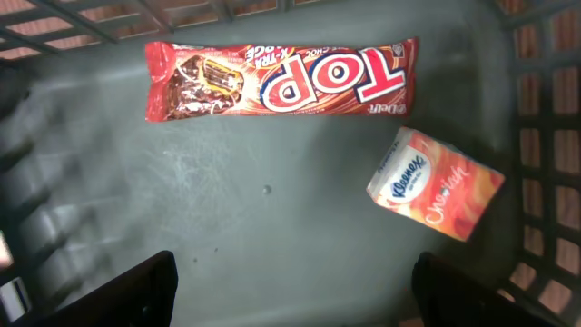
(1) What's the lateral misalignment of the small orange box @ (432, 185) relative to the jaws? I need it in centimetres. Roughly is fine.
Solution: right 9 centimetres
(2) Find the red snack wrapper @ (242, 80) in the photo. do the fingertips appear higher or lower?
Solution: lower
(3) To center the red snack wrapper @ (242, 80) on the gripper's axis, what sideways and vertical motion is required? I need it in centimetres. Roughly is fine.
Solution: left 3 centimetres and up 4 centimetres
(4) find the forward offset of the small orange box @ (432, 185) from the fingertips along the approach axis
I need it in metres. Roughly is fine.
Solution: 0.09 metres
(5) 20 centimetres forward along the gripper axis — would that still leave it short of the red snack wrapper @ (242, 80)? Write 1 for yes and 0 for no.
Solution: 0
